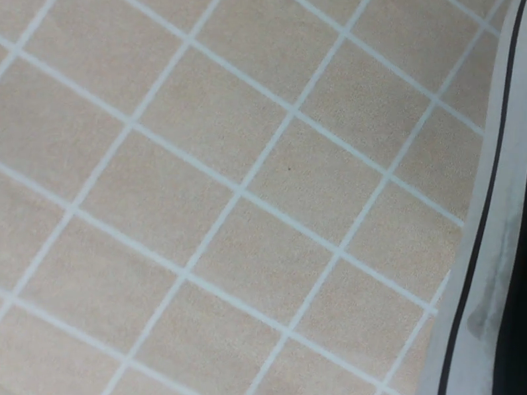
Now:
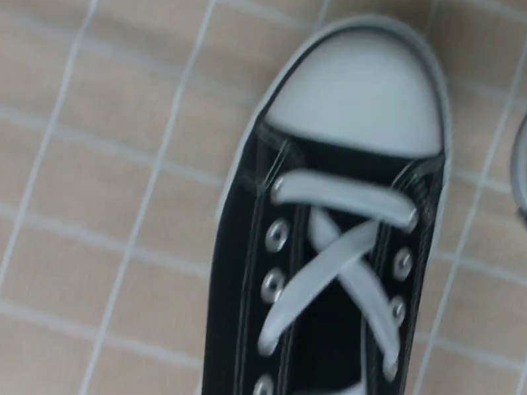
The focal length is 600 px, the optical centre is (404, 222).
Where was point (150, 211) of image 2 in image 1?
[374, 2]
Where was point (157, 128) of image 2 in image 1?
out of view
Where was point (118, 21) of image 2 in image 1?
out of view
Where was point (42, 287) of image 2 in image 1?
[245, 43]
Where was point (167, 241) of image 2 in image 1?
[382, 38]
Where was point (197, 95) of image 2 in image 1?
out of view
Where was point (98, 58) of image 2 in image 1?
out of view
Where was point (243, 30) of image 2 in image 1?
out of view
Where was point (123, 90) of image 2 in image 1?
out of view
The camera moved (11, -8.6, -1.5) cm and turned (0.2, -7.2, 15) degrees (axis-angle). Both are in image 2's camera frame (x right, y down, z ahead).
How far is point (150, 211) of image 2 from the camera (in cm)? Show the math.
Match in image 1: (374, 2)
Lens distortion: small
Without the rotation = (374, 2) rotated by (-0.2, 7.2, -15) degrees = (393, 11)
Disparity in x = 393 - 150 = 243 px
Pixels from centre = 393 - 404 = -11 px
Depth = (focal length * move right - pixels from centre * move ahead) / disparity = (600 * 11 - (-11) * (-1.5)) / 243 = (6600 - 16.5) / 243 = 6583.5 / 243 = 27.1 cm
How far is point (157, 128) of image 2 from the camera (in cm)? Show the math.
Match in image 1: out of view, so can't triangulate
Estimated depth ~ 27.2 cm
